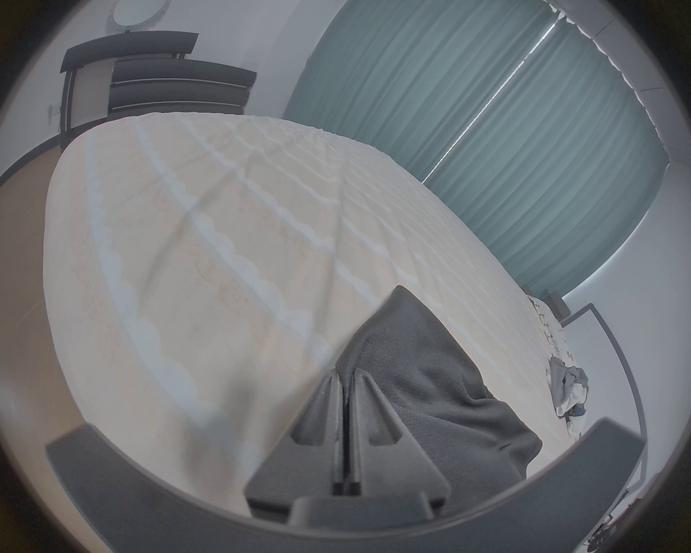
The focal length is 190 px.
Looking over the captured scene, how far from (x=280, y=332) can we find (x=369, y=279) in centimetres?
10.7

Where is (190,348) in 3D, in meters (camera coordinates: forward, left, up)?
(0.075, 0.079, -0.037)

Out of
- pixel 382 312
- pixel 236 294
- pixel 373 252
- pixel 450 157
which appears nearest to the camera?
pixel 236 294

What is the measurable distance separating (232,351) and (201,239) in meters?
0.09

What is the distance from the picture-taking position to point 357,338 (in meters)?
0.13

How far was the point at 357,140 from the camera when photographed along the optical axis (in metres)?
1.45

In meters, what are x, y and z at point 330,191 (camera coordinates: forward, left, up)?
(0.264, 0.021, 0.127)

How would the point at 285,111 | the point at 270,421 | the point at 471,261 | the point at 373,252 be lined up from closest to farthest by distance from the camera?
the point at 270,421
the point at 373,252
the point at 471,261
the point at 285,111

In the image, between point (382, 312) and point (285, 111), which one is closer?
point (382, 312)

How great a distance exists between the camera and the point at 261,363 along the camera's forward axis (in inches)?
3.70

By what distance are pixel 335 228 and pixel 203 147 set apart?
0.21 metres

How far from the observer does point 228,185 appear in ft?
0.53

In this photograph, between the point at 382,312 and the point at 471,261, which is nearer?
the point at 382,312

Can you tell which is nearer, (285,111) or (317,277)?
(317,277)

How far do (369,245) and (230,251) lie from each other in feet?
0.51

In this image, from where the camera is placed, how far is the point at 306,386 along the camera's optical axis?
0.324 ft

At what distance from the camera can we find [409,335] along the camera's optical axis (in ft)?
0.50

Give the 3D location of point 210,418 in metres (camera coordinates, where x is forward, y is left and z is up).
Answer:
(0.060, 0.061, -0.064)

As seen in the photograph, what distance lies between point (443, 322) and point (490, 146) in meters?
1.61

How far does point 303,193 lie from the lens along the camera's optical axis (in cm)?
22.1

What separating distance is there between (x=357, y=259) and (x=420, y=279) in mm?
106

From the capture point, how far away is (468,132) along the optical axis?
3.345ft

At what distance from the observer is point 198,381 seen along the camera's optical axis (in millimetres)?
68
